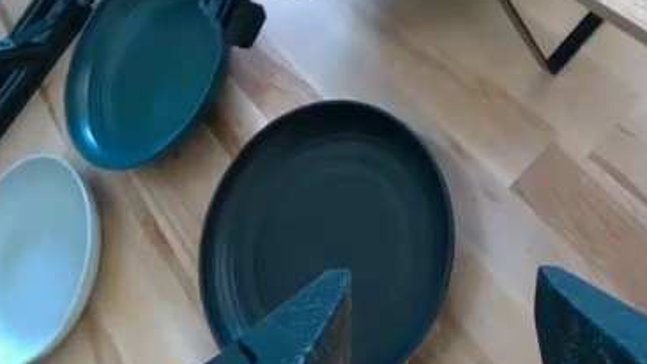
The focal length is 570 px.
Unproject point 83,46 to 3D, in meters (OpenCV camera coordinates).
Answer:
(-0.224, -0.128, 0.573)

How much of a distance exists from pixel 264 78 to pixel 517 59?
0.208 metres

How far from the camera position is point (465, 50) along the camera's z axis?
0.379 m

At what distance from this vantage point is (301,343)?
73mm

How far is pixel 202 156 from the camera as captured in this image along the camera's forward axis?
0.493 meters

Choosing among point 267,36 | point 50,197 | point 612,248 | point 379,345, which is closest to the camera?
point 612,248

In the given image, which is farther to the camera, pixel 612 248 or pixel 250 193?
pixel 250 193

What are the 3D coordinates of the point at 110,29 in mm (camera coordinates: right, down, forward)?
(-199, -144, 571)

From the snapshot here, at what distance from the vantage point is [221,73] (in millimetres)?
469

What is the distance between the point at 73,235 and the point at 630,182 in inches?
18.93

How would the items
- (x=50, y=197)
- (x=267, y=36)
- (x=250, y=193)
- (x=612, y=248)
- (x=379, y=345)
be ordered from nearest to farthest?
1. (x=612, y=248)
2. (x=379, y=345)
3. (x=250, y=193)
4. (x=267, y=36)
5. (x=50, y=197)

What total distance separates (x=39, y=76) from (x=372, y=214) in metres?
0.451

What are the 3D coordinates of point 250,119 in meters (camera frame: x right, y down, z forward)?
(-0.057, -0.050, 0.473)

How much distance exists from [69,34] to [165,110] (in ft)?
0.641

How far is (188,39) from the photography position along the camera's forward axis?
0.528m

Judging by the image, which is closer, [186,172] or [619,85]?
[619,85]

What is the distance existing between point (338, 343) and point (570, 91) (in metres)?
0.297

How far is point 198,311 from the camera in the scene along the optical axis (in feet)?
1.489

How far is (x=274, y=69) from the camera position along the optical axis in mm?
472

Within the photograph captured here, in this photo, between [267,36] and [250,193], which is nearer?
[250,193]

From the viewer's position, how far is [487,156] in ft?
1.156

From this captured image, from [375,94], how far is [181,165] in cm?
19.0

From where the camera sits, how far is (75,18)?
627mm
